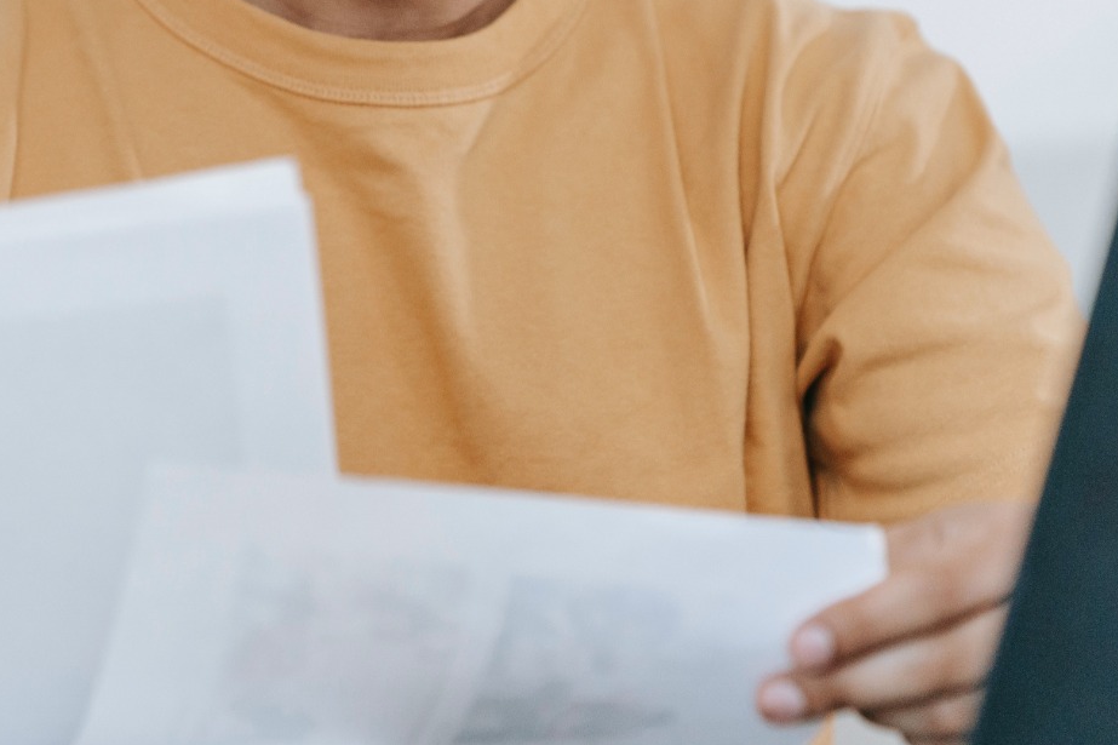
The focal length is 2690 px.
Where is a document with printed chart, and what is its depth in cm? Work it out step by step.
Pixel: (456, 643)
Endpoints: (114, 643), (865, 588)
Size in the image = sqrt((865 - 114)^2 + (643 - 588)^2) = 753 px
Physical size: about 27.0 cm
Distance = focal length * physical size / size in the image = 2690 * 27.0 / 753 = 96.5 cm
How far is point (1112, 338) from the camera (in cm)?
83.5
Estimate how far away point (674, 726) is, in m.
1.008
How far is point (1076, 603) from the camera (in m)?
0.847
